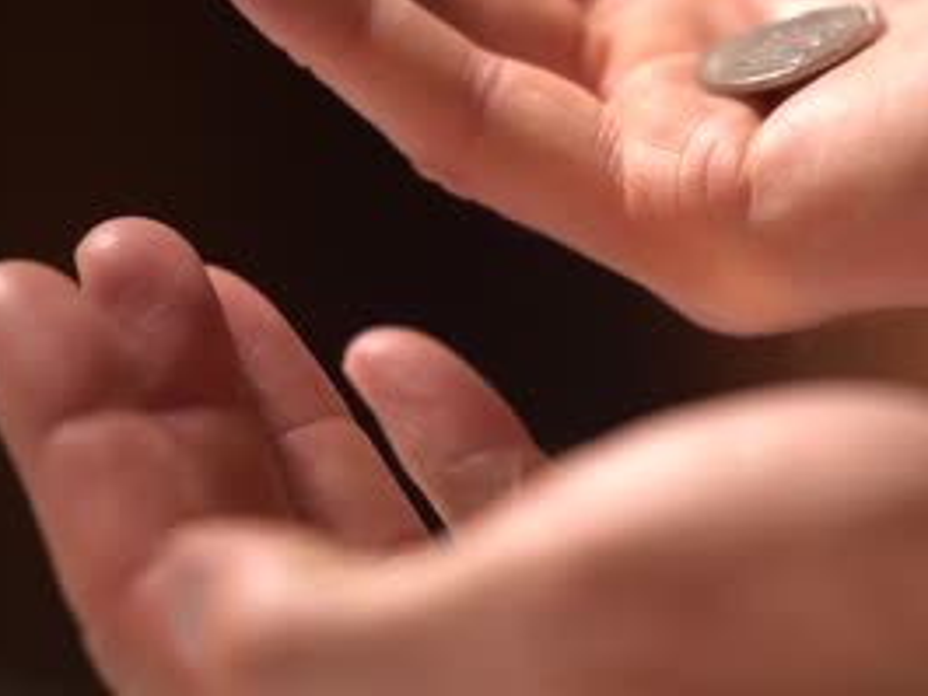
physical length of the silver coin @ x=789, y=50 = 2.4 centimetres
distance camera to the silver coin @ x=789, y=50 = 33.1 centimetres
